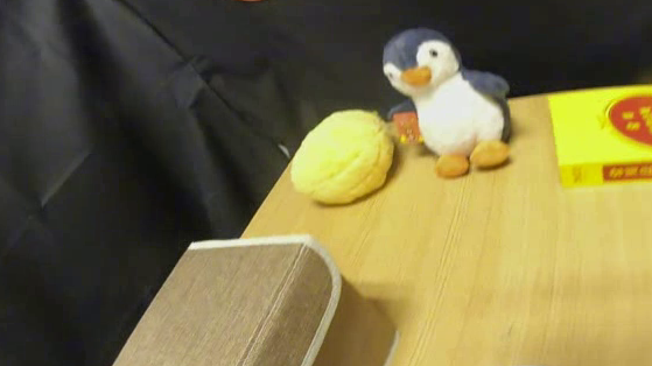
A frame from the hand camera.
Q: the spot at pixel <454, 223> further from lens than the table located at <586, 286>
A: yes
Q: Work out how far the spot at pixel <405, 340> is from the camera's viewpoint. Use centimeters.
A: I'd say 28.3 cm.
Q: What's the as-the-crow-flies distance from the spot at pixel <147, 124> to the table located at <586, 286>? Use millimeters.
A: That's roughly 1207 mm.
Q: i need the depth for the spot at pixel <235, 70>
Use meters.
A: Roughly 1.120 m.
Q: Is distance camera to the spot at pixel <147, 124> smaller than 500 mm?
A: no
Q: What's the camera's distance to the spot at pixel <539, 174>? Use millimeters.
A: Maybe 348 mm.
